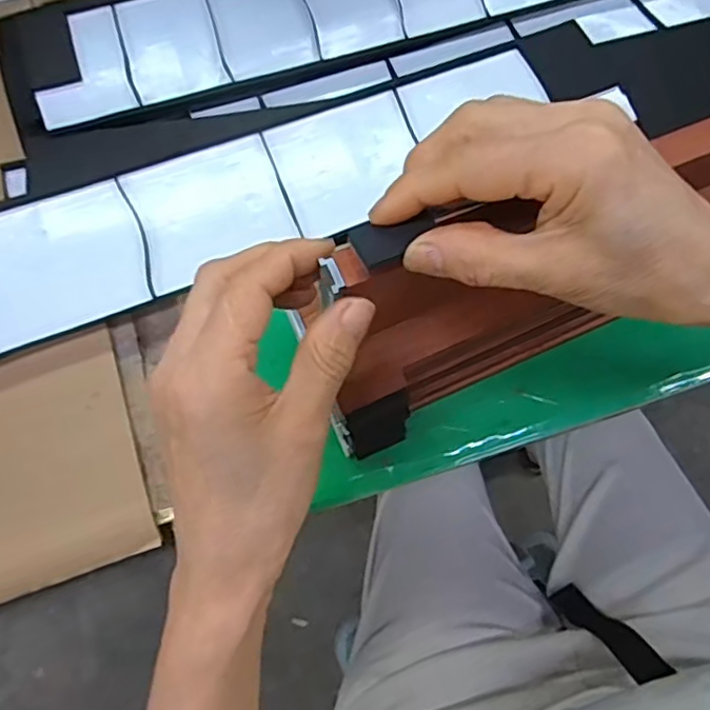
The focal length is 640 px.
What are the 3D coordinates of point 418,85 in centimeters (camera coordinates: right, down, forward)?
(4.5, -18.9, 43.5)

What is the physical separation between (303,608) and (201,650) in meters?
0.84

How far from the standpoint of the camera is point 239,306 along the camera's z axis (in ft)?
0.70

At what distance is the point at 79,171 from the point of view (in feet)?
1.41

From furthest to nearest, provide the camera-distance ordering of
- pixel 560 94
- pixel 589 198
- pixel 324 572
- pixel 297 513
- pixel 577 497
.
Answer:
1. pixel 324 572
2. pixel 577 497
3. pixel 560 94
4. pixel 297 513
5. pixel 589 198

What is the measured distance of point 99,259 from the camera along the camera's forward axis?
0.41m

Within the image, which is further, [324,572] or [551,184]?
[324,572]

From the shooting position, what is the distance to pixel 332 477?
1.280ft

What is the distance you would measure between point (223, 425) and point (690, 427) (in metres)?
1.03

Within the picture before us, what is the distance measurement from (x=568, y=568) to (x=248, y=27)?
0.50m

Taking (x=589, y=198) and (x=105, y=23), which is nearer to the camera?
(x=589, y=198)

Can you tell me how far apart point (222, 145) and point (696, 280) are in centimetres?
33.5

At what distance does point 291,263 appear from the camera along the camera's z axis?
0.23 metres

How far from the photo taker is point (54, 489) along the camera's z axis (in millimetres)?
480

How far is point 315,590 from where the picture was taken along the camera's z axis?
1.02 meters

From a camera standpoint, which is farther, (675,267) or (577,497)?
(577,497)

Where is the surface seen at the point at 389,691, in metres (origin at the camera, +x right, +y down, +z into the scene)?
(0.026, 0.241, 0.485)

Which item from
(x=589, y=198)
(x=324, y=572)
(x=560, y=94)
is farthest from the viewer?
(x=324, y=572)

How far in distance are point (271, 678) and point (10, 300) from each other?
771mm

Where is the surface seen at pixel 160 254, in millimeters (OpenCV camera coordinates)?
(-122, -65, 413)

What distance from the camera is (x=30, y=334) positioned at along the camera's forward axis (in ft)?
1.34

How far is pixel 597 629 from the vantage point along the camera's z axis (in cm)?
45.7

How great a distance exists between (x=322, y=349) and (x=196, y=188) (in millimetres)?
242
